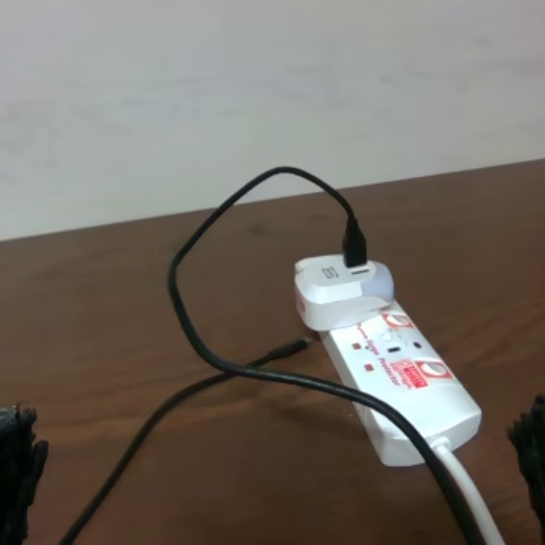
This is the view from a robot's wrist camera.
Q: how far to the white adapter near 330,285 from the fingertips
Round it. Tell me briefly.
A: roughly 25 centimeters
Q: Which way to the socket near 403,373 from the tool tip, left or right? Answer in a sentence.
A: That's right.
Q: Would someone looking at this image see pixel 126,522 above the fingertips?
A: No.
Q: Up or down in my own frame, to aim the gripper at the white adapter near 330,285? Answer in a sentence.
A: It's down.
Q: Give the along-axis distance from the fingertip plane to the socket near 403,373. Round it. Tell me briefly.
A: Approx. 17 centimeters.
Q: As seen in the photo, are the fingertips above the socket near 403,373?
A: No.
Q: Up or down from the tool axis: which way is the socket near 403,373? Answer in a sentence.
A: Move the gripper down.
